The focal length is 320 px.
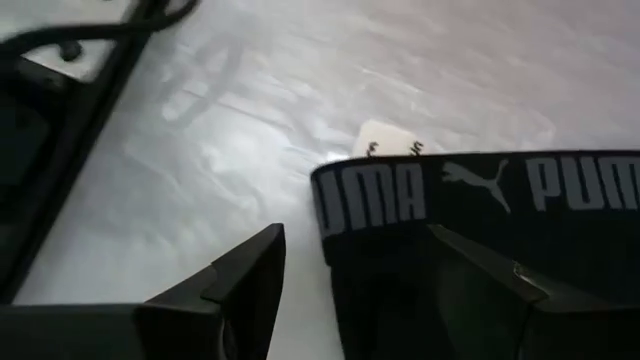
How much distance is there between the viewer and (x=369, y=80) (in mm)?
170

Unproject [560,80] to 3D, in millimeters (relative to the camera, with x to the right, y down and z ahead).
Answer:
(126, -54, 169)

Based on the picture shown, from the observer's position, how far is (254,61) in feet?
0.560

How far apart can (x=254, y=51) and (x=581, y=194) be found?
0.182 m

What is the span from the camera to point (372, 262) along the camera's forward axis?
5.96 inches

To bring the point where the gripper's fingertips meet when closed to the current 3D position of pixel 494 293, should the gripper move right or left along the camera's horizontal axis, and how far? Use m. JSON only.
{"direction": "right", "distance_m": 0.026}

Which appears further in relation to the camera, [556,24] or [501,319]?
[556,24]

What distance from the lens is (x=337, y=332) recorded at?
0.493ft

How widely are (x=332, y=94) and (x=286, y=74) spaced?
0.026 m

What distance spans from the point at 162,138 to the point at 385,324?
0.467ft

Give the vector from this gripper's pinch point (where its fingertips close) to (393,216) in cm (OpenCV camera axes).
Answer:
(2.4, -0.3, 4.5)

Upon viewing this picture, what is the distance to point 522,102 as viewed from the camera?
6.61 inches

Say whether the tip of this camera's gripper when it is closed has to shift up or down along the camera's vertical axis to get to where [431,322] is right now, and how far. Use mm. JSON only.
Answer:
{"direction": "down", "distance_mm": 45}

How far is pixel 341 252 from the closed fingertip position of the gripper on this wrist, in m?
0.045

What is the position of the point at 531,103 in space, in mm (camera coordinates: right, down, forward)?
(109, -42, 168)

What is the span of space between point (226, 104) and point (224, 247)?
73 mm

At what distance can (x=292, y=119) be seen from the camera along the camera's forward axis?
16.7cm

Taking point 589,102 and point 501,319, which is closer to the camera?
point 501,319

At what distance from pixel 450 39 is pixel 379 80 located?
0.149 ft

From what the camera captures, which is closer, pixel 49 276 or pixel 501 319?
pixel 501 319

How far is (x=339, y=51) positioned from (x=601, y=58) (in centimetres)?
14.0

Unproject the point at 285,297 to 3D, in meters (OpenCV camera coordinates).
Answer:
(-0.018, 0.054, 0.152)

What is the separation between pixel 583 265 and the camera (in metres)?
0.154

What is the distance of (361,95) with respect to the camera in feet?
0.553

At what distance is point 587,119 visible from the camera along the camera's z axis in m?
0.167
